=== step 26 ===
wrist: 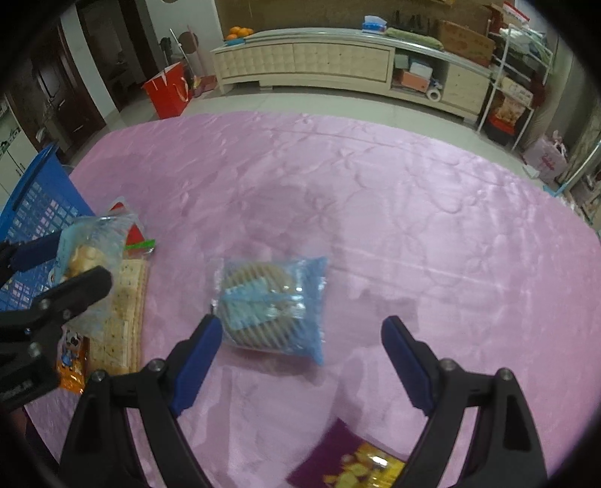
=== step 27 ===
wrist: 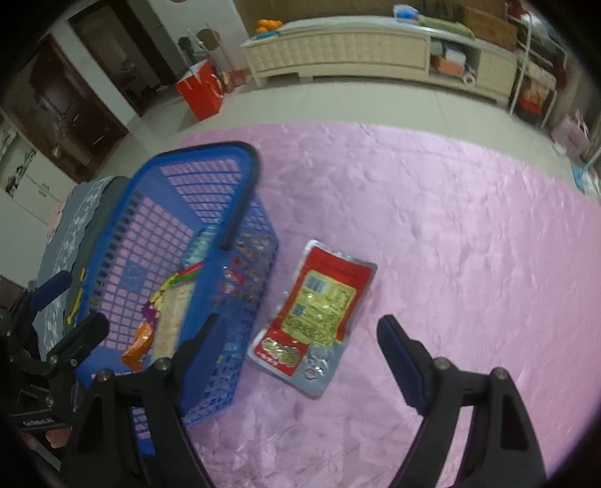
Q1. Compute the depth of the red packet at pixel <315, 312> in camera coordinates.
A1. 22.7 centimetres

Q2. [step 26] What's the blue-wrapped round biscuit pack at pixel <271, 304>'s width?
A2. 7.4 centimetres

